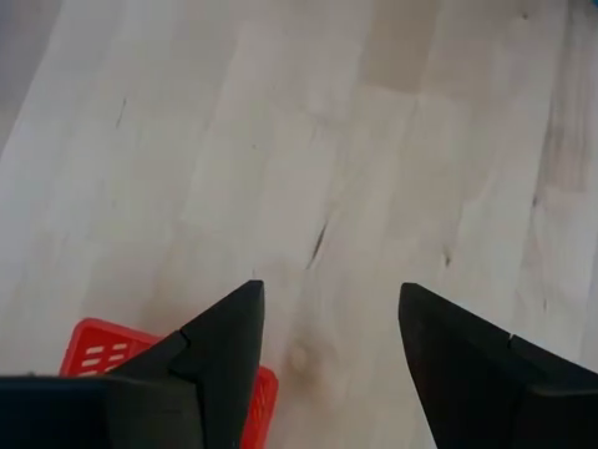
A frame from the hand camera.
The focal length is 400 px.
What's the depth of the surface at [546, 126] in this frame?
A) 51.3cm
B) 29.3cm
B) 29.3cm
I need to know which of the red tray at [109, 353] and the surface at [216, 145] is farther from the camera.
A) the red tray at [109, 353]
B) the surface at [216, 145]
B) the surface at [216, 145]
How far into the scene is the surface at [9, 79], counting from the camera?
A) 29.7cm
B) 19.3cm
A) 29.7cm
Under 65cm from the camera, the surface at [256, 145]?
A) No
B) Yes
B) Yes
